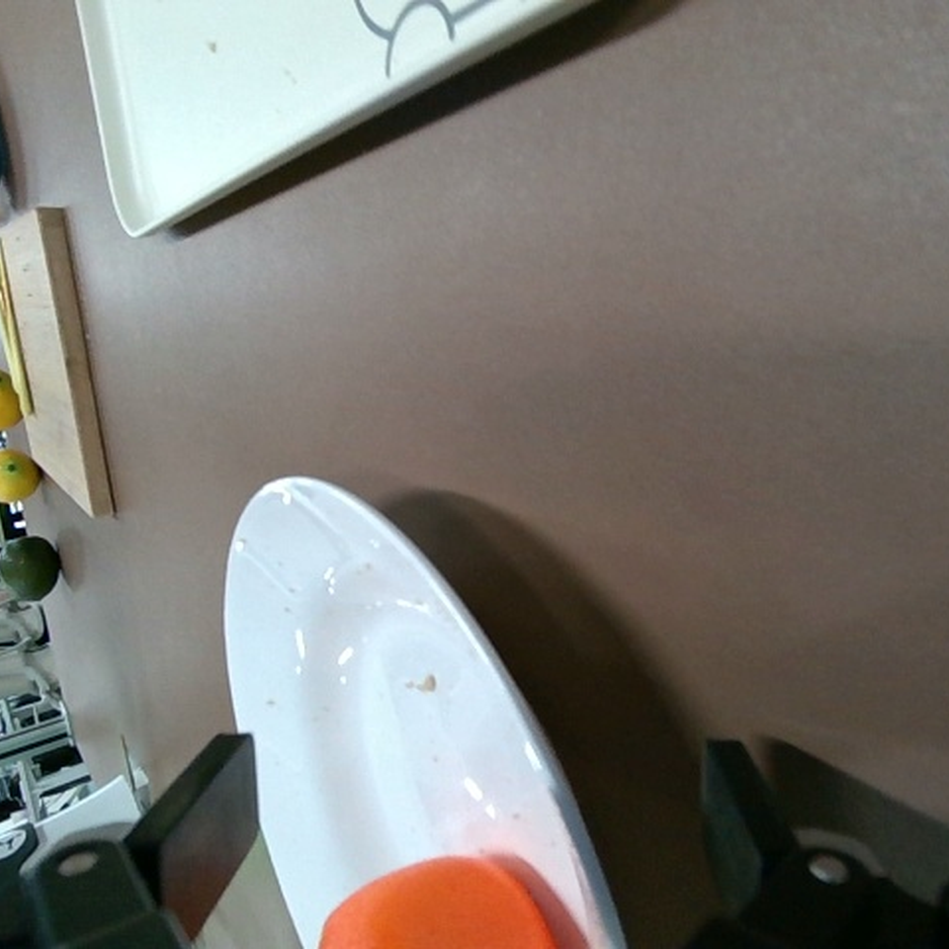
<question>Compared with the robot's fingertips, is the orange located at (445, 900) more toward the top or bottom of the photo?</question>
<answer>Bottom</answer>
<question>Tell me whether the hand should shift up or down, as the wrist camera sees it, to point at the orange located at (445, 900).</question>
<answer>Down</answer>
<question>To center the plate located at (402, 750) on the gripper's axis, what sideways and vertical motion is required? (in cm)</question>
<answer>Left 3.4 cm, down 4.3 cm</answer>
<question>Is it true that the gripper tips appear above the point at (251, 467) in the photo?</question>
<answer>No</answer>
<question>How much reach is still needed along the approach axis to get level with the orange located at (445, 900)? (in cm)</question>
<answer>1.9 cm</answer>
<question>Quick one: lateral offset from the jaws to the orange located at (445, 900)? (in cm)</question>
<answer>Left 1.2 cm</answer>
